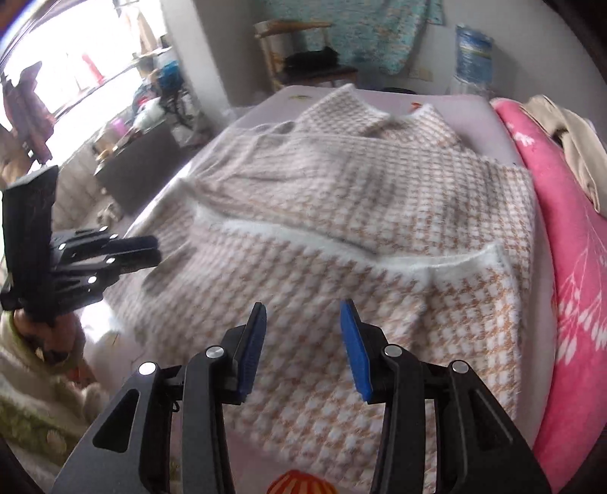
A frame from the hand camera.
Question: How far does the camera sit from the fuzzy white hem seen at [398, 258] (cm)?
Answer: The depth is 16.7 centimeters.

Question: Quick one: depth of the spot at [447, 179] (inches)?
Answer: The camera is 7.9 inches from the spot at [447, 179].

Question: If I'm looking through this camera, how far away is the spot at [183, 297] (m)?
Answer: About 0.184 meters.

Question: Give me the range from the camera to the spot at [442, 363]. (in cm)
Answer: Approximately 12.6 centimeters.

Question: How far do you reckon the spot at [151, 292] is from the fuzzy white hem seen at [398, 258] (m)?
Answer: I'd say 0.231 meters.

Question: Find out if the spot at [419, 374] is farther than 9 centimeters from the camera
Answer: Nope.

